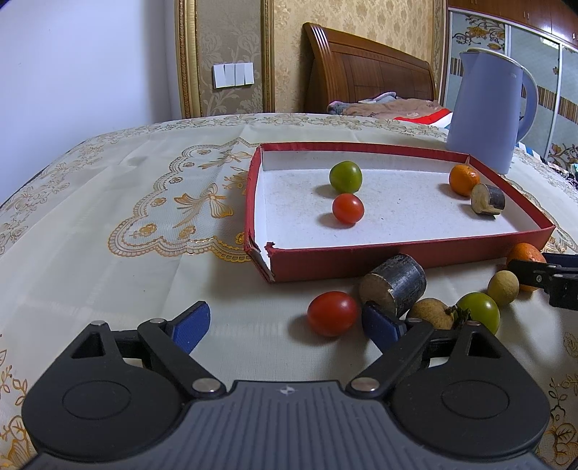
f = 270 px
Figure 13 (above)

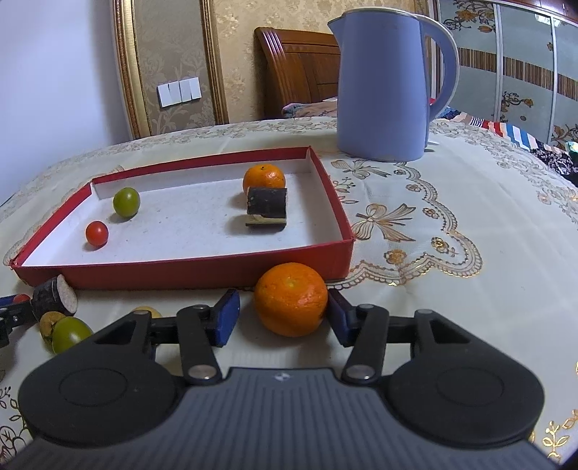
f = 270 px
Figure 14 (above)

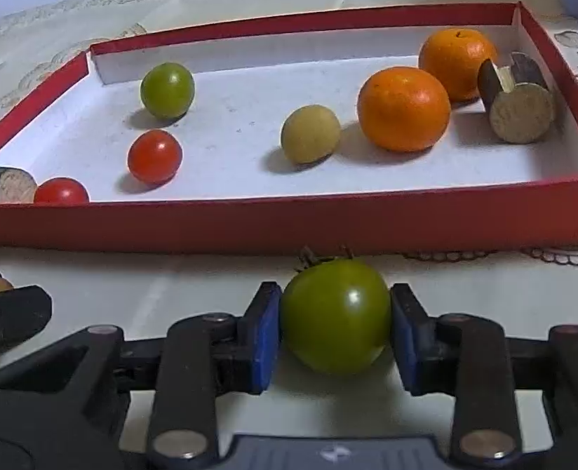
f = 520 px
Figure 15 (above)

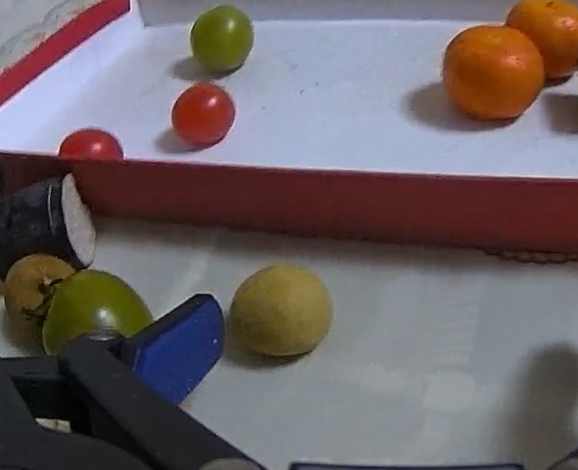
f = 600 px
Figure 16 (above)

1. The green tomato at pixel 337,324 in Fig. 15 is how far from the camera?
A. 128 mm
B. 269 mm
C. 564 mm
A
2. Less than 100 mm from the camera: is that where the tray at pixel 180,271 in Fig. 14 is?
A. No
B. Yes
A
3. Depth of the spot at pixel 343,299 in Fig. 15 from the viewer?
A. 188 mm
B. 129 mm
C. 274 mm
B
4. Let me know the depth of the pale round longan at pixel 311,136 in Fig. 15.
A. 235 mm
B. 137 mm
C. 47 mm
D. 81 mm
A
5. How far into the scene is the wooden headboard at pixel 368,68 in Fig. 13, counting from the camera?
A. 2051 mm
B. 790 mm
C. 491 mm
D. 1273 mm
D
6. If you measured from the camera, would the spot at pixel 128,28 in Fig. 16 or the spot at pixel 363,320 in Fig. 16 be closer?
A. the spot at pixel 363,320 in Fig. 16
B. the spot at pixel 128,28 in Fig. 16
A
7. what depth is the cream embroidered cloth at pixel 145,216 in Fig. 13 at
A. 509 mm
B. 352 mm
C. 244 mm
C
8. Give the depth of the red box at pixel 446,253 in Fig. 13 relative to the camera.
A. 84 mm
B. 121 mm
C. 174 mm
C
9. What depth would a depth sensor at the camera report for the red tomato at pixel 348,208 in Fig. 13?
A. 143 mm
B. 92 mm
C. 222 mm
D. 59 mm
C
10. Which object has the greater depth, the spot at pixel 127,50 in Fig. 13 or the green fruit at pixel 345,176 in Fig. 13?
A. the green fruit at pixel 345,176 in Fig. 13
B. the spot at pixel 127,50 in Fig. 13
B
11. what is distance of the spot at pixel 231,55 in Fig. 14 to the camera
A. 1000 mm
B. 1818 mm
A
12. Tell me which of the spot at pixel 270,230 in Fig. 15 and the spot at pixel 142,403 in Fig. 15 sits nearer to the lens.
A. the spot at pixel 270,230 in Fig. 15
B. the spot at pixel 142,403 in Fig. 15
B
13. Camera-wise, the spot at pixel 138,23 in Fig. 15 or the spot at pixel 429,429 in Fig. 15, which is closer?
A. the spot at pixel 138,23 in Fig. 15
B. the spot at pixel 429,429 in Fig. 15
B
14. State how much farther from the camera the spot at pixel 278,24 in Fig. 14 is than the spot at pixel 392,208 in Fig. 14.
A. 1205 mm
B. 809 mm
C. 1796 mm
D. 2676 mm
B
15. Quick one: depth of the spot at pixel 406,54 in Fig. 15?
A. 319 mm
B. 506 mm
A
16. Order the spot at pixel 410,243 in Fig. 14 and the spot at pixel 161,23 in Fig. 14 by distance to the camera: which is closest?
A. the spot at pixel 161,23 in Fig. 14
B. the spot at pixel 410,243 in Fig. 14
B
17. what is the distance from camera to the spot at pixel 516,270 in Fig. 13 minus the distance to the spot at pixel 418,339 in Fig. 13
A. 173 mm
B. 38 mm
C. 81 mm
C
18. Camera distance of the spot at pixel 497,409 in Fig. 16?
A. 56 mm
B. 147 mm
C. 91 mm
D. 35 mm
B
